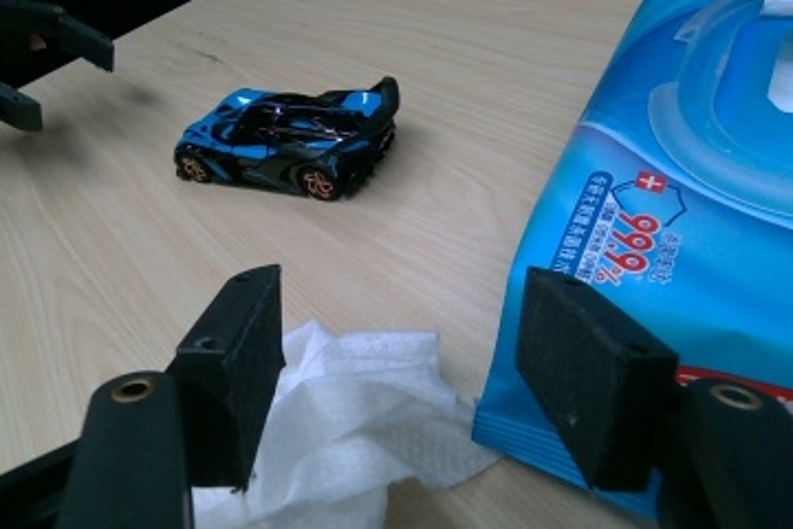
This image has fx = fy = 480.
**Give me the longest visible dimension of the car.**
131mm.

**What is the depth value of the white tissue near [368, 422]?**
154mm.

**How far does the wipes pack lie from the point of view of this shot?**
115mm.

